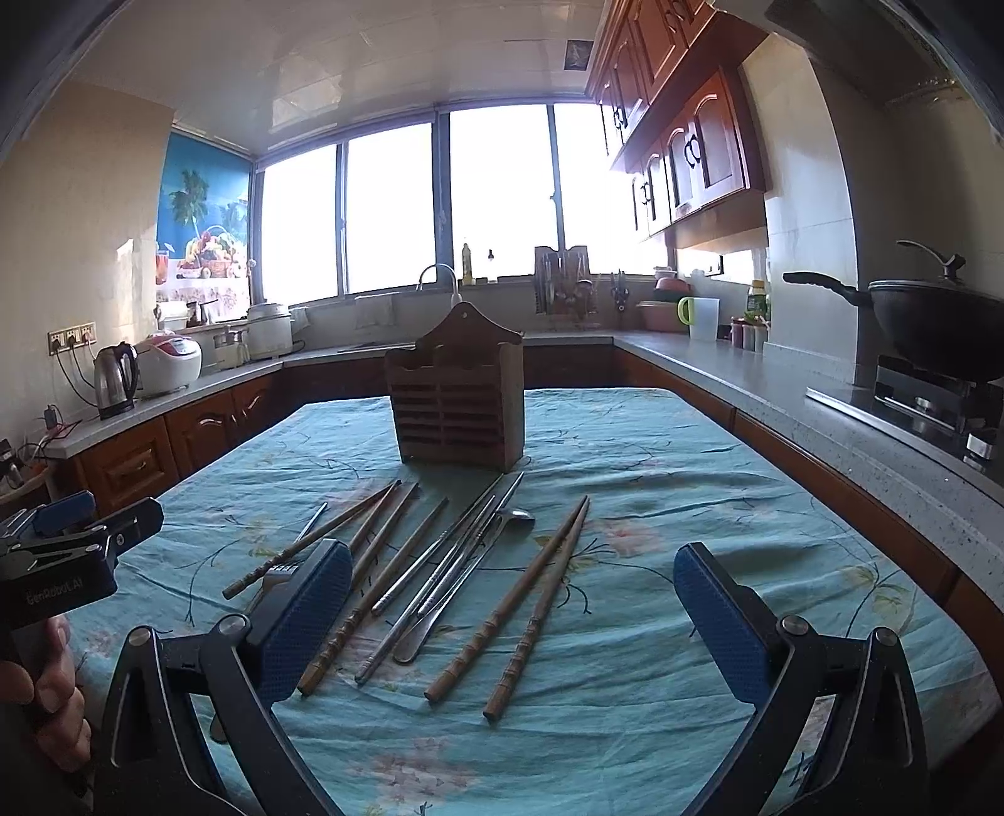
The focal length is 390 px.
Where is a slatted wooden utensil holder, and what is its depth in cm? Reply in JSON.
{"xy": [455, 389], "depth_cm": 40.6}
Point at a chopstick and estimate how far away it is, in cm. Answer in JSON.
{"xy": [496, 703], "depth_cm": 14.7}
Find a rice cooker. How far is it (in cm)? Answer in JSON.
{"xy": [270, 324], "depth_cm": 169.4}
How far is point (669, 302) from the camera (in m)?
1.653
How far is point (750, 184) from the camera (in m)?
0.693
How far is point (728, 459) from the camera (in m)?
0.400
